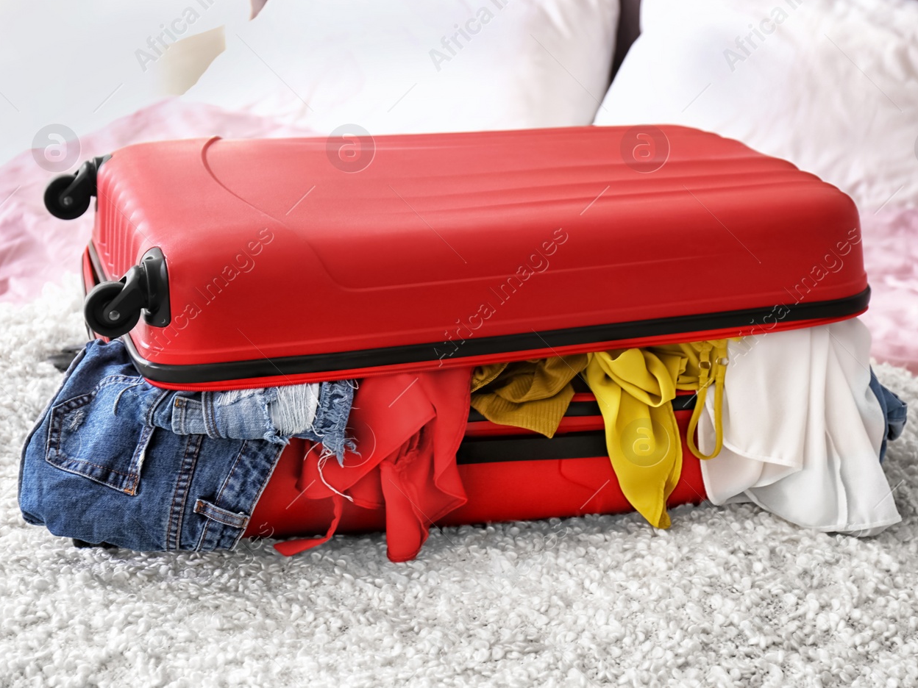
Input: From the red suitcase at [452, 250], how far is the yellow folded garment at [621, 409]? In meters, please.
Output: I'd say 0.23 m.
Input: From the white pillow at [829, 79], how far is the red fabric garment at [396, 458]? In meters, please.
Output: I'd say 1.00 m.
Input: From the spot at [86, 549], how far is the spot at [763, 103]? In meters, please.
Output: I'd say 1.14 m.
Input: From the spot at [624, 424], how far is the spot at [160, 518]? In meters, please.
Output: I'd say 0.42 m.
Input: Camera-to-yellow folded garment at [621, 409] range? In meters, please.
Output: Its depth is about 1.31 m.
Input: Which one is less deep in the scene, the white pillow at [829, 79] or the spot at [160, 518]?
Output: The spot at [160, 518] is nearer the lens.
Input: does the red suitcase at [452, 250] exceed 0.8 m in distance from the camera
Write 1 for yes and 0 for no.
Output: 1
